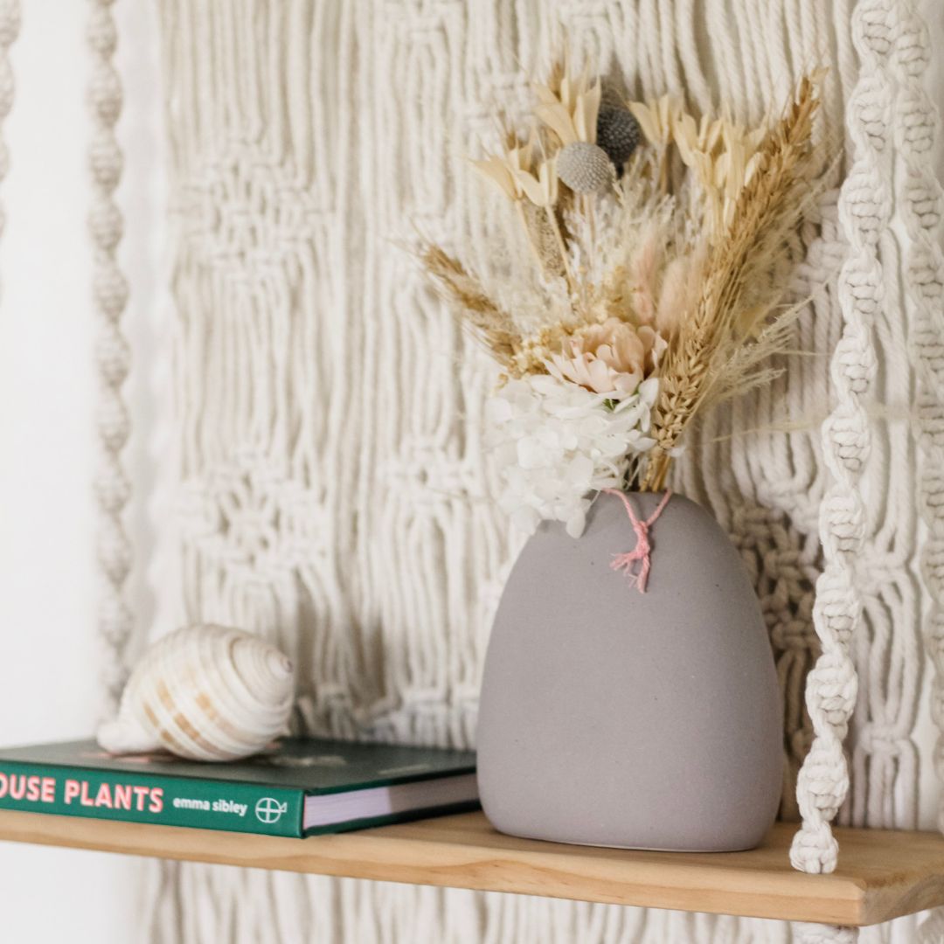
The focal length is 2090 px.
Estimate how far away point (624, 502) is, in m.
0.73
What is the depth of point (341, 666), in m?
0.89
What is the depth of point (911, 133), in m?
0.72
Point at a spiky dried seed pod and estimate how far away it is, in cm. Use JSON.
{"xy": [617, 134], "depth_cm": 79.2}
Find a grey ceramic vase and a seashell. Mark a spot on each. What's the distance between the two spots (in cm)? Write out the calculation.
Grey ceramic vase: pixel (630, 689), depth ≈ 71.6 cm
Seashell: pixel (204, 697), depth ≈ 79.9 cm
Difference in the image plane ≈ 15.7 cm
Depth difference = 79.9 − 71.6 = 8.3 cm
Straight-line distance = √(difference in the image plane² + depth difference²) = √(15.7² + 8.3²) = 17.8 cm
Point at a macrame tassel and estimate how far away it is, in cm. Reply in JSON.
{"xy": [641, 541], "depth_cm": 72.6}
